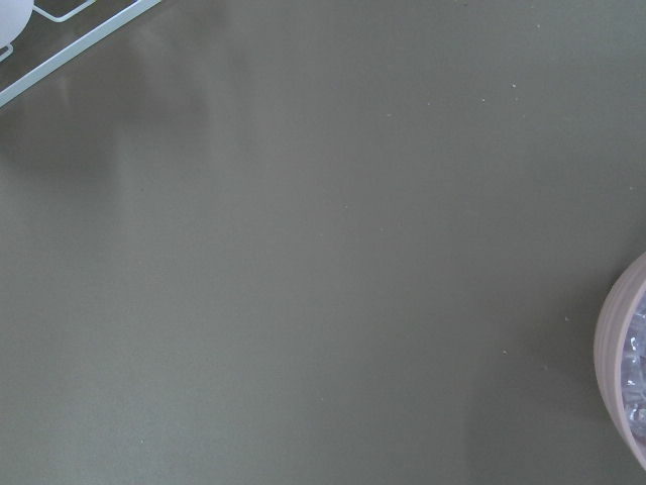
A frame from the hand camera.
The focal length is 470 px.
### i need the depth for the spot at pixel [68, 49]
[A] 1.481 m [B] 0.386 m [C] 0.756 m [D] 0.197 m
B

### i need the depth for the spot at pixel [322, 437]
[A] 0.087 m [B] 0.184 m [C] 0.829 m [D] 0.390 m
D

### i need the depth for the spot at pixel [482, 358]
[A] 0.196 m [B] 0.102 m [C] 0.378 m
C

